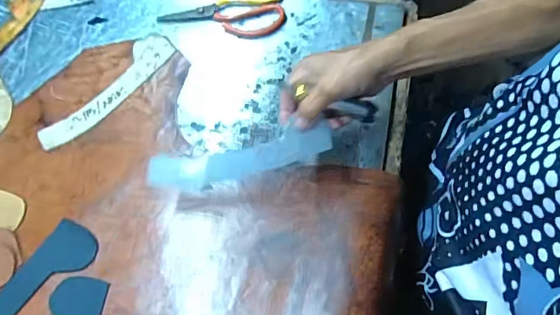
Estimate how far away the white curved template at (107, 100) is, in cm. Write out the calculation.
Edges: (44, 151), (167, 38)
Physical size: about 22.6 cm
Size in pixels = sqrt((167 - 44)^2 + (151 - 38)^2) = 167 px
Focal length: about 430 px
Depth = focal length * physical size / size in pixels = 430 * 22.6 / 167 = 58.2 cm
